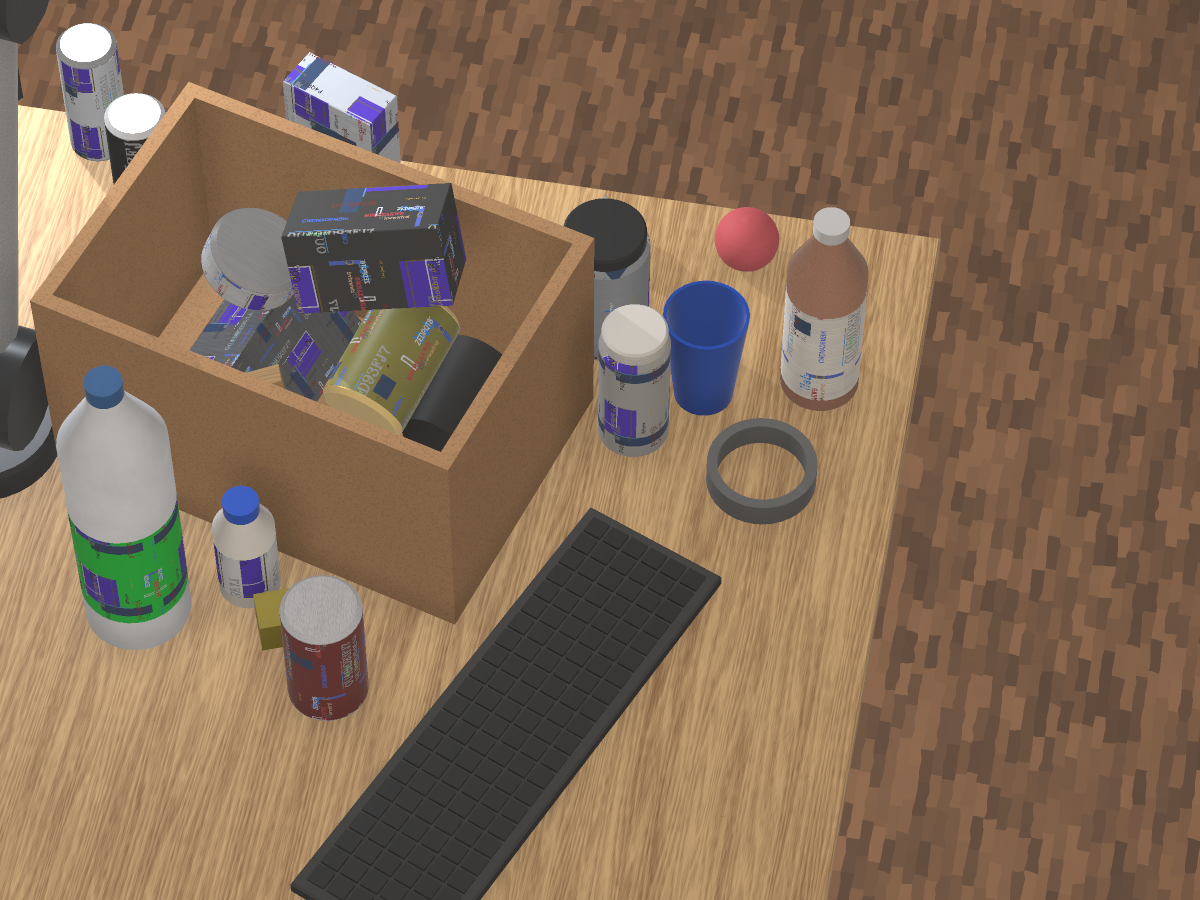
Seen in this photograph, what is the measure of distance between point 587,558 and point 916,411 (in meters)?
1.33

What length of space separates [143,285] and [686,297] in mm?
462

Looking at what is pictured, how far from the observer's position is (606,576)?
133.33 inches

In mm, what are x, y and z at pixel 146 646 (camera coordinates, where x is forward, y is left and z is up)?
(3360, 373, -162)

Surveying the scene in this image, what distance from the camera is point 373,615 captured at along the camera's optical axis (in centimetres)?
338.3

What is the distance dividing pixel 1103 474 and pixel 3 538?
63.27 inches

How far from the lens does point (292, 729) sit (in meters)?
3.32

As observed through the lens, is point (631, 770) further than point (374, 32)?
No

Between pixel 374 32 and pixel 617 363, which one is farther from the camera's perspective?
pixel 374 32

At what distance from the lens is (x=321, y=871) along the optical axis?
3.22m

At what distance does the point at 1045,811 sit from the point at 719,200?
905 mm

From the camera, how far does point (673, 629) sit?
3360 mm

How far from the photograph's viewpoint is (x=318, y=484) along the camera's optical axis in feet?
10.85

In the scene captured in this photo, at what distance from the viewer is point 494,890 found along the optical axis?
3231 millimetres

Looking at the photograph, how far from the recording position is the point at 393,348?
3.34 metres

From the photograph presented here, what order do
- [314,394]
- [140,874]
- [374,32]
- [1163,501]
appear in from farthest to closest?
[374,32] → [1163,501] → [314,394] → [140,874]

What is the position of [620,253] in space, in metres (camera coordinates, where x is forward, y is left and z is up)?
(3.431, -0.017, 0.165)

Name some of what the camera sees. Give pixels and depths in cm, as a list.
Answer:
- can (248, 259): 339.3 cm
